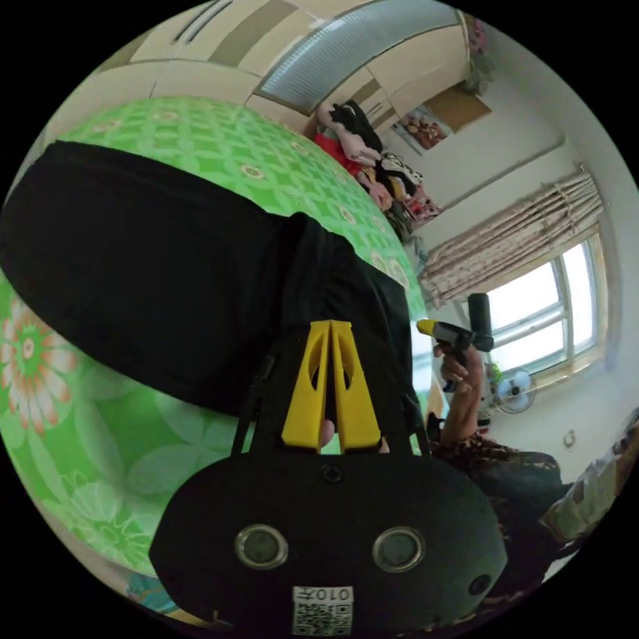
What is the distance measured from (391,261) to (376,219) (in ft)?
0.693

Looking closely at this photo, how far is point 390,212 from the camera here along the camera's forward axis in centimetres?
142.3

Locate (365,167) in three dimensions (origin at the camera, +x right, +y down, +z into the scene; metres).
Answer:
(0.362, -1.225, 1.244)

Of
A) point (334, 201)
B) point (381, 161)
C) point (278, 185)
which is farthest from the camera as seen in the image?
point (381, 161)

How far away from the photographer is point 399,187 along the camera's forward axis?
1.312 meters

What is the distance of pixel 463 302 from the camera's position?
5.672 ft

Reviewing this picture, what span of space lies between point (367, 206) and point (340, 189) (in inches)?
6.43

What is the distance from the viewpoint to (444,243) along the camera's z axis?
1.559m

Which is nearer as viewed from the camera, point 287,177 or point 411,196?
point 287,177

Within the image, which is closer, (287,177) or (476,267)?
(287,177)

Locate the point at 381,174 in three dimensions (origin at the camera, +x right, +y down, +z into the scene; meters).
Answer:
(0.502, -1.203, 1.282)

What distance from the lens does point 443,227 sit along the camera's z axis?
152.5cm

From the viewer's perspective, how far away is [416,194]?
1.519 metres

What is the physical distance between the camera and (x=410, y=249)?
157.8 centimetres

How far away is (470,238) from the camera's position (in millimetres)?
1323

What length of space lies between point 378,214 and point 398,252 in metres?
0.180

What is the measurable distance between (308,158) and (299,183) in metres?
0.217

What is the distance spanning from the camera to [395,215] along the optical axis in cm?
142.2

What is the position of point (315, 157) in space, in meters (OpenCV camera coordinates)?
(-0.017, -0.536, 0.509)

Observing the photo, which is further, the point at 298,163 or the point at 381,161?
the point at 381,161

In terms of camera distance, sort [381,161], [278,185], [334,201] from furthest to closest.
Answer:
1. [381,161]
2. [334,201]
3. [278,185]

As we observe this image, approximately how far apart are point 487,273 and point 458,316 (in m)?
0.596

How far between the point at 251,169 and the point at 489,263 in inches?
78.99
